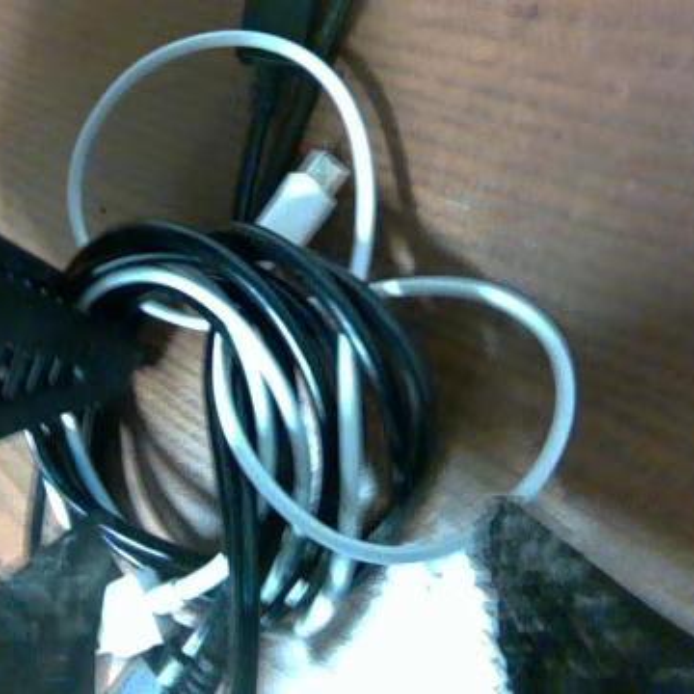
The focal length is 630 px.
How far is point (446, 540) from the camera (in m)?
0.119
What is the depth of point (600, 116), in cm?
10.6
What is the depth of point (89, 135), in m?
0.169
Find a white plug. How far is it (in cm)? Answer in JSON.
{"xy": [297, 211], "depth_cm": 12.8}
